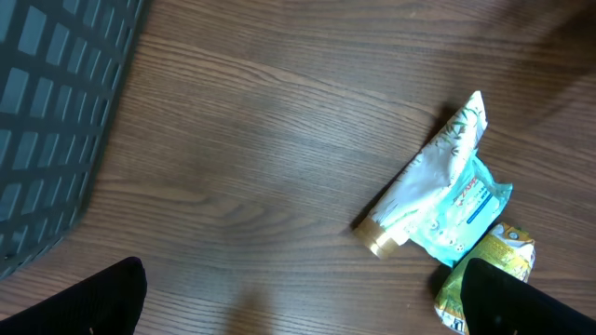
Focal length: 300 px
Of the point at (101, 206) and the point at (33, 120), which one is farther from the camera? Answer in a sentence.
The point at (101, 206) is deeper.
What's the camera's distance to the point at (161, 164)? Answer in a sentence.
I'd say 0.343 m.
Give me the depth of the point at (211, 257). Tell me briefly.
About 0.353 m.
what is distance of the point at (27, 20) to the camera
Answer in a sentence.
I'd estimate 0.167 m.
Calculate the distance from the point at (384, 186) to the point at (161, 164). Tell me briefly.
approx 0.262 m
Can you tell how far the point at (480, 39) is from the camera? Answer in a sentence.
I'd estimate 0.371 m.
